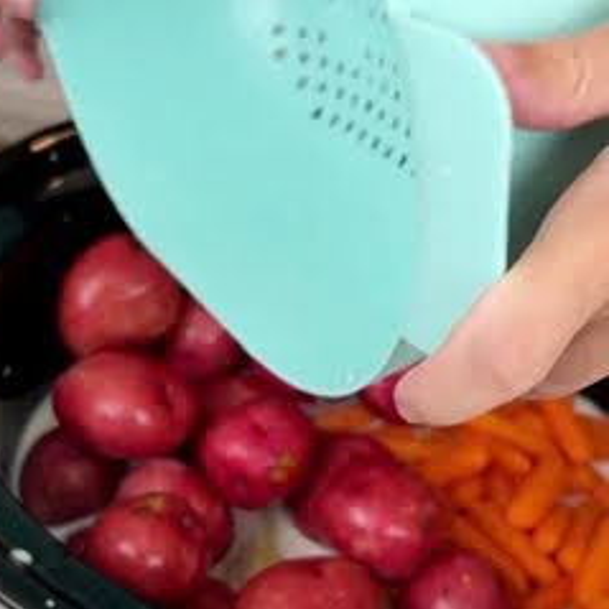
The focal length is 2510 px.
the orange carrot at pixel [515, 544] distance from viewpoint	38.8 in
